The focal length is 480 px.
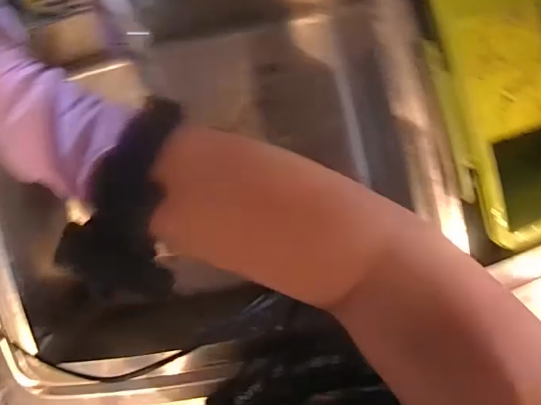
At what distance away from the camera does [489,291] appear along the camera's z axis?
0.201m

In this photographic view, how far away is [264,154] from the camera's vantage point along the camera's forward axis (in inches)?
8.91

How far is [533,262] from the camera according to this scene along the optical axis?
0.527 metres

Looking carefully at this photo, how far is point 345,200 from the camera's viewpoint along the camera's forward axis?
0.216 metres

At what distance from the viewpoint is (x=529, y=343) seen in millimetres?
183

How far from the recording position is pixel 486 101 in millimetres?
751
